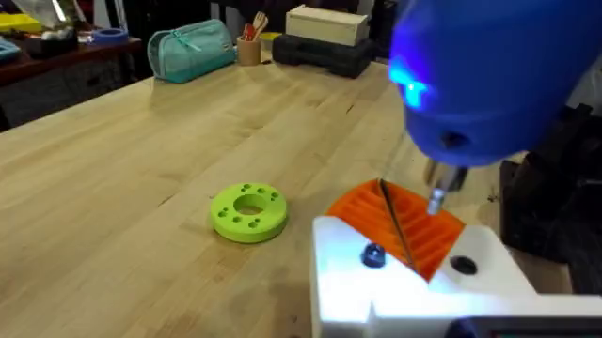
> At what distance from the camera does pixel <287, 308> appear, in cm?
Depth: 31.2 centimeters.
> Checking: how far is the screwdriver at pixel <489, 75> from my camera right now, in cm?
About 7.4 centimeters from the camera.
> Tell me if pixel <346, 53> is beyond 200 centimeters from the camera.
no
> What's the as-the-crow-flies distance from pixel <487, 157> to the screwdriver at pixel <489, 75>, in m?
Around 0.024 meters.
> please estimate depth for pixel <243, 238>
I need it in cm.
It's about 36.4 centimeters away.
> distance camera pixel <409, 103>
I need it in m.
0.091 meters from the camera.
